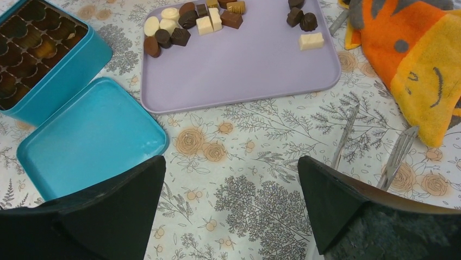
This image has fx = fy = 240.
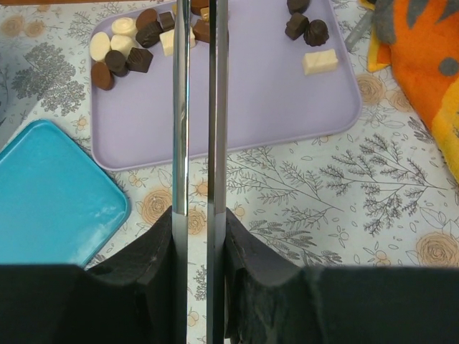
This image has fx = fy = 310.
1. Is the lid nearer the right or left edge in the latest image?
left
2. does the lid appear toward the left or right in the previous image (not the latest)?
left
